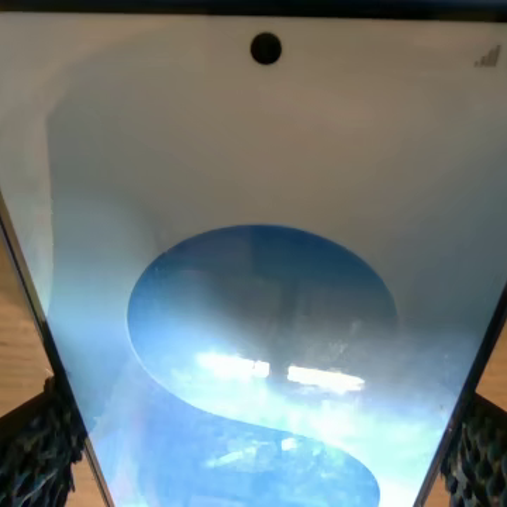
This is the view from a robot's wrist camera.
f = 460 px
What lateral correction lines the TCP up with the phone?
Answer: Right: 0.003 m.
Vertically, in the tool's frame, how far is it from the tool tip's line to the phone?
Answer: Up: 0.053 m.
